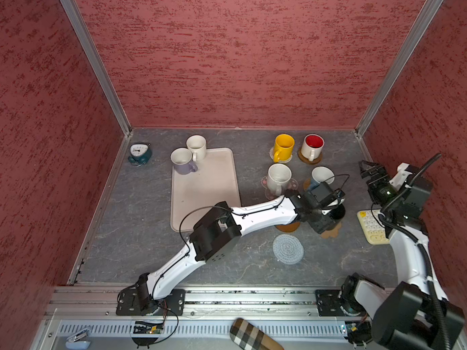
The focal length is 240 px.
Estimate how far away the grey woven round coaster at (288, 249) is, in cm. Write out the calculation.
Edge pixels: (272, 249), (303, 249)
Actual size ≈ 10.9 cm
Size in the image = 303 − 272 = 31 px
Distance from the camera = focal length × actual size / size in the image = 240 × 10.9 / 31 = 84.4 cm
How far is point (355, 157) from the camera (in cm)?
113.8
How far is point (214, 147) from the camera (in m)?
1.181
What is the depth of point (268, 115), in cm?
120.2
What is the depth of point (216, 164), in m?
1.100
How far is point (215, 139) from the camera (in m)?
1.206
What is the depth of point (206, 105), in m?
1.160
